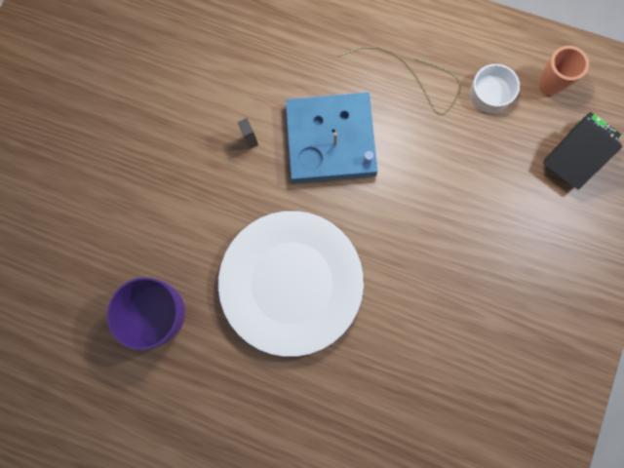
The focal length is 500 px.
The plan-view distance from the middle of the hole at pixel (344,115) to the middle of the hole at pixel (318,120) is 1.9 inches.
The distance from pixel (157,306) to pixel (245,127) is 14.0 inches.
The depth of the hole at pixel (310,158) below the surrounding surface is 0.3 inches.
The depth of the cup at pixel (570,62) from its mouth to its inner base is 3.0 inches.
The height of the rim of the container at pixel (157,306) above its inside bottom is 2.5 inches.
